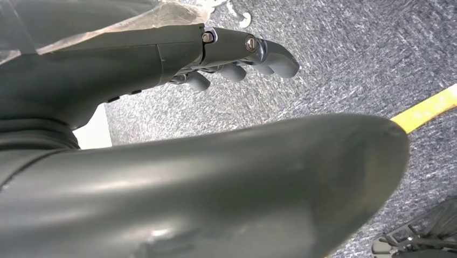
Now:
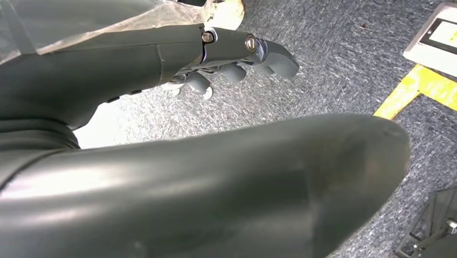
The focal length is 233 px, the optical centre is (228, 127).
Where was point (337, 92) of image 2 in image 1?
[395, 61]
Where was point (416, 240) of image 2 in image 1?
[411, 232]
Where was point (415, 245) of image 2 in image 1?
[408, 238]
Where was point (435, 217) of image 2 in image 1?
[441, 220]
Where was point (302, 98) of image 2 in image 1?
[351, 57]
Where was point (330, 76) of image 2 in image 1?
[395, 40]
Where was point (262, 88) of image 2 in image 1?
[309, 33]
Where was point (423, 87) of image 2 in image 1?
out of view
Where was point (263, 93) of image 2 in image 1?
[308, 39]
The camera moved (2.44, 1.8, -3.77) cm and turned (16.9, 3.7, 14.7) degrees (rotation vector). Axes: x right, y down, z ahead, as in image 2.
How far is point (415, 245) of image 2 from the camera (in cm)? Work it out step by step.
Match in image 1: (408, 238)
Lens distortion: small
Without the rotation = (408, 238) rotated by (-16.9, -3.7, -14.7) degrees = (447, 270)
Disparity in x = 447 - 415 = 32 px
Pixels from centre = 447 - 228 = 219 px
Depth = (focal length × move right - pixels from centre × move ahead) / disparity = (233 × 2.44 - 219 × (-3.77)) / 32 = (568.52 - (-825.63)) / 32 = 1394.15 / 32 = 43.6 cm
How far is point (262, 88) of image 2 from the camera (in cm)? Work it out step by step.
Match in image 1: (309, 33)
Lens distortion: small
Without the rotation = (309, 33) rotated by (-16.9, -3.7, -14.7) degrees = (271, 93)
Disparity in x = 271 - 262 = 9 px, too small to triangulate
Depth ≈ 76.4 cm
